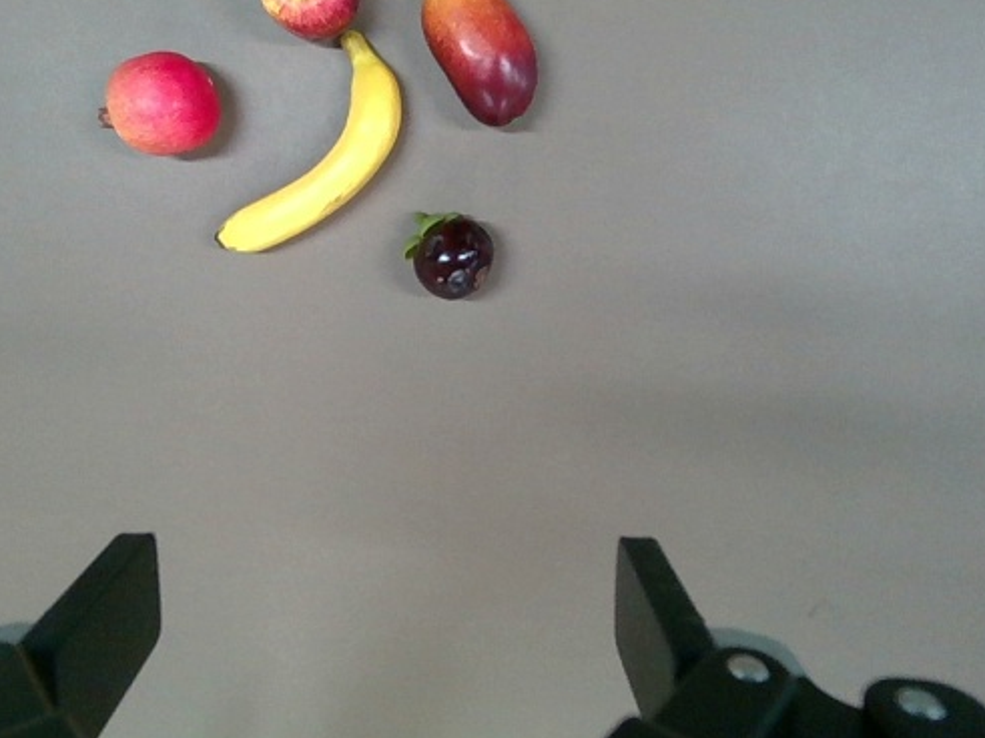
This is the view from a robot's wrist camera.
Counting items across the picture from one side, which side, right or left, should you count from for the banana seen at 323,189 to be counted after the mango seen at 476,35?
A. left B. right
B. right
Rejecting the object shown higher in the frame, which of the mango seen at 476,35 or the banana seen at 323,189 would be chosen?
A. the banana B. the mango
A. the banana
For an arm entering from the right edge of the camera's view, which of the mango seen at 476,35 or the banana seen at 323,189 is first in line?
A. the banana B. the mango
B. the mango
